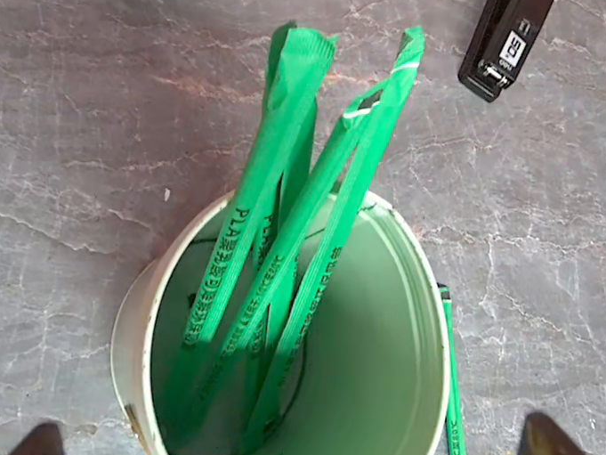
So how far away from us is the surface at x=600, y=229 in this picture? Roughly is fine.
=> 45 centimeters
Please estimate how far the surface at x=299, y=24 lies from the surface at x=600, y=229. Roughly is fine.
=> 26 centimeters
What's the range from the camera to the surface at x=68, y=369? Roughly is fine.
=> 32 centimeters
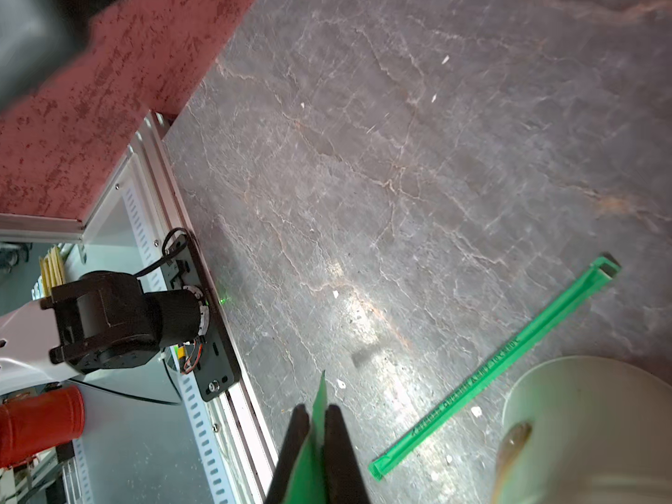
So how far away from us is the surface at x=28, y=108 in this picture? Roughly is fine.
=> 39 centimeters
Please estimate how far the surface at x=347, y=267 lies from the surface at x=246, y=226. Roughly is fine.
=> 14 centimeters
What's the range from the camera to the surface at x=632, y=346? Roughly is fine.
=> 20 centimeters
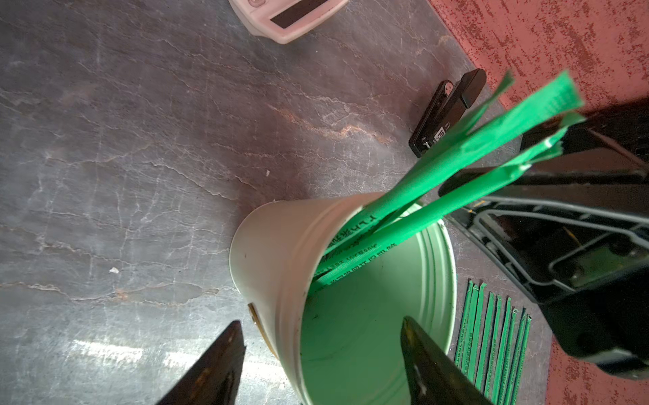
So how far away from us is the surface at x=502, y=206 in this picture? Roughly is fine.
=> 10 centimeters
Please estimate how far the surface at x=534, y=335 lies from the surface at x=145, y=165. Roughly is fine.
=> 84 centimeters
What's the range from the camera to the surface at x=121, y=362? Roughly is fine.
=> 18 centimeters
